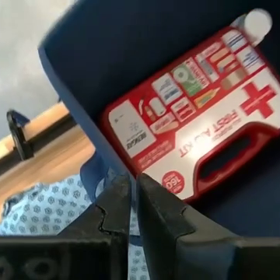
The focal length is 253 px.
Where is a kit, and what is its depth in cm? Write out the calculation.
Pixel: (197, 117)
Edges: (165, 67), (235, 170)
Size in pixels = √((235 - 165)² + (170 - 67)²) = 125 px
Real size ≈ 17.0 cm
Distance = focal length · real size / size in pixels = 253 · 17.0 / 125 = 34.4 cm
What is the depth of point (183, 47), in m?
0.334
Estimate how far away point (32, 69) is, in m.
1.249
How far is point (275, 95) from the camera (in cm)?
34.4
